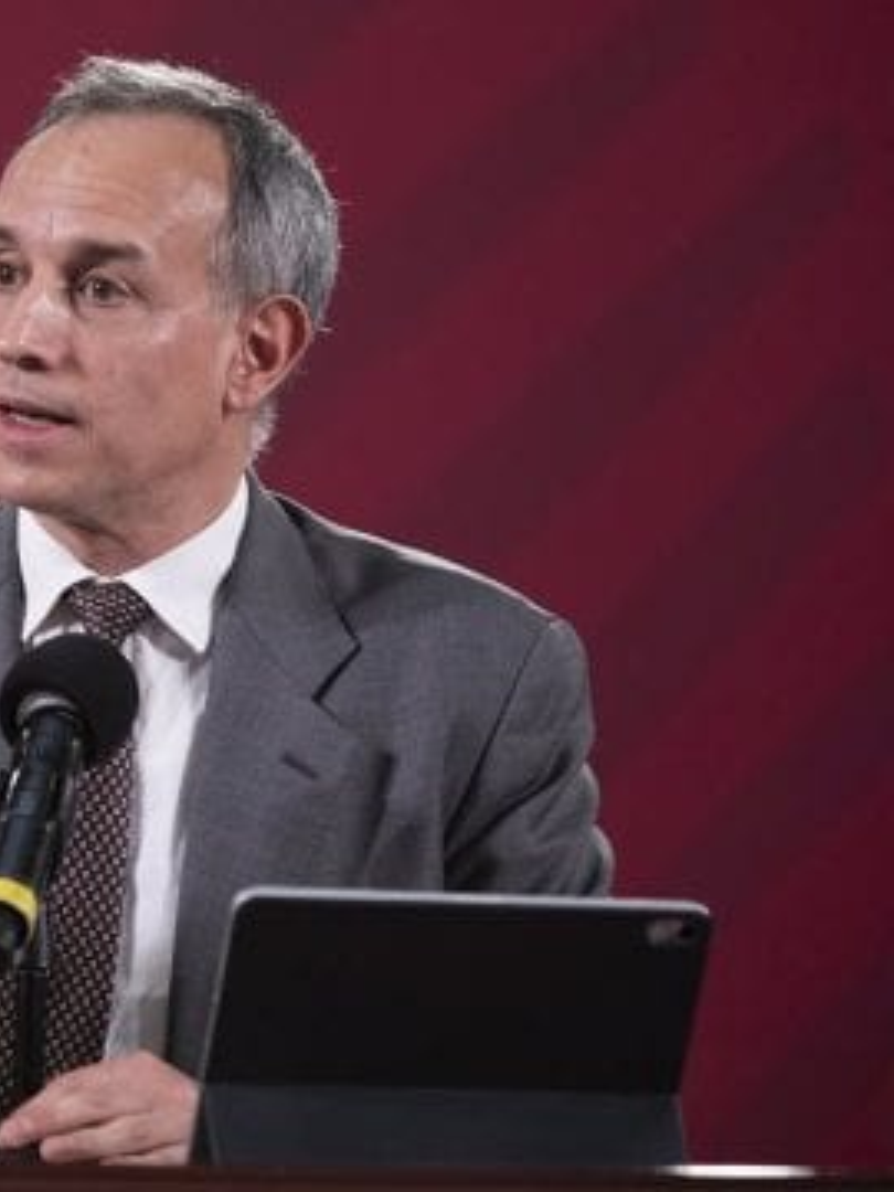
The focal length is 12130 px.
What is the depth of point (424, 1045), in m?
6.200
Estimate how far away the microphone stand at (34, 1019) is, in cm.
636.8
